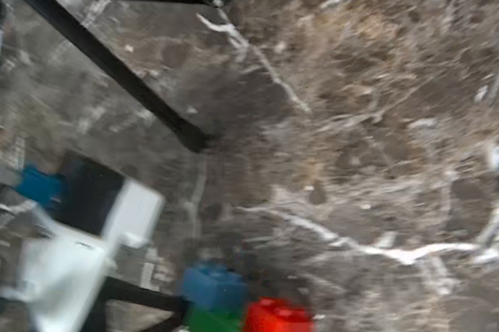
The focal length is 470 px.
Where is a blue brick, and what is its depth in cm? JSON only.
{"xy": [214, 290], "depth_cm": 31.5}
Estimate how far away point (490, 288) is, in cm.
24.2
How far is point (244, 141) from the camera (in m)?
0.364
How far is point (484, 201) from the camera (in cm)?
25.0
